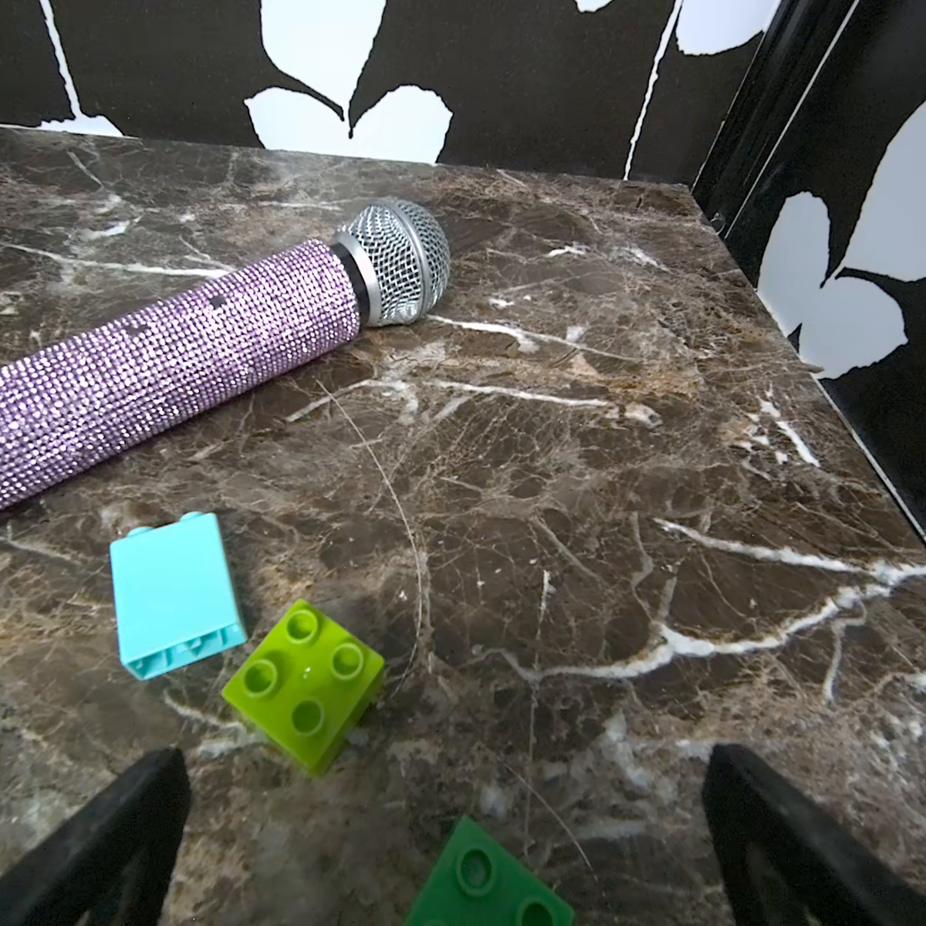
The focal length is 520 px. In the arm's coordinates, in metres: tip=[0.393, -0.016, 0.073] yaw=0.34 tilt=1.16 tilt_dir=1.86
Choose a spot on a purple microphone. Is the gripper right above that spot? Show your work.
Purple microphone: pixel (64, 417)
Spot straight below the gripper: (412, 828)
Gap right in the image ≈ -0.120 m
Gap up in the image ≈ 0.098 m
Image right, in the arm's axes = (cos(yaw), sin(yaw)) = (cos(0.34), sin(0.34)) = (0.943, 0.333)
Image up, in the arm's axes = (-sin(yaw), cos(yaw)) = (-0.333, 0.943)
Move = gap right · image right + gap up · image up = -0.120 · (0.943, 0.333) + 0.098 · (-0.333, 0.943) = (-0.146, 0.052) m
Target = tip + move = (0.393, -0.016) + (-0.146, 0.052) = (0.247, 0.036) m
Length of the move = √((-0.146)² + 0.052²) = 0.155 m
Lined up (within 0.02 m)? 0.155 ≥ 0.02, so no
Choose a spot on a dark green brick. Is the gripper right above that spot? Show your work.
Dark green brick: pixel (485, 883)
Spot straight below the gripper: (412, 828)
Gap right in the image ≈ 0.016 m
Gap up in the image ≈ -0.012 m
Image right, in the arm's axes = (cos(yaw), sin(yaw)) = (cos(0.34), sin(0.34)) = (0.943, 0.333)
Image up, in the arm's axes = (-sin(yaw), cos(yaw)) = (-0.333, 0.943)
Move = gap right · image right + gap up · image up = 0.016 · (0.943, 0.333) + (-0.012) · (-0.333, 0.943) = (0.019, -0.006) m
Target = tip + move = (0.393, -0.016) + (0.019, -0.006) = (0.412, -0.022) m
Length of the move = √(0.019² + (-0.006)²) = 0.01992 m
Lined up (within 0.02 m)? 0.01992 < 0.02, so yes
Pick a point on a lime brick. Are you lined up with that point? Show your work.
Lime brick: pixel (305, 687)
Spot straight below the gripper: (412, 828)
Gap right in the image ≈ -0.032 m
Gap up in the image ≈ 0.027 m
Image right, in the arm's axes = (cos(yaw), sin(yaw)) = (cos(0.34), sin(0.34)) = (0.943, 0.333)
Image up, in the arm's axes = (-sin(yaw), cos(yaw)) = (-0.333, 0.943)
Move = gap right · image right + gap up · image up = -0.032 · (0.943, 0.333) + 0.027 · (-0.333, 0.943) = (-0.039, 0.015) m
Target = tip + move = (0.393, -0.016) + (-0.039, 0.015) = (0.354, -0.001) m
Length of the move = √((-0.039)² + 0.015²) = 0.042 m
Lined up (within 0.02 m)? 0.042 ≥ 0.02, so no
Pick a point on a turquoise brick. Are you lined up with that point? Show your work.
Turquoise brick: pixel (177, 600)
Spot straight below the gripper: (412, 828)
Gap right in the image ≈ -0.074 m
Gap up in the image ≈ 0.049 m
Image right, in the arm's axes = (cos(yaw), sin(yaw)) = (cos(0.34), sin(0.34)) = (0.943, 0.333)
Image up, in the arm's axes = (-sin(yaw), cos(yaw)) = (-0.333, 0.943)
Move = gap right · image right + gap up · image up = -0.074 · (0.943, 0.333) + 0.049 · (-0.333, 0.943) = (-0.086, 0.022) m
Target = tip + move = (0.393, -0.016) + (-0.086, 0.022) = (0.307, 0.006) m
Length of the move = √((-0.086)² + 0.022²) = 0.089 m
Lined up (within 0.02 m)? 0.089 ≥ 0.02, so no
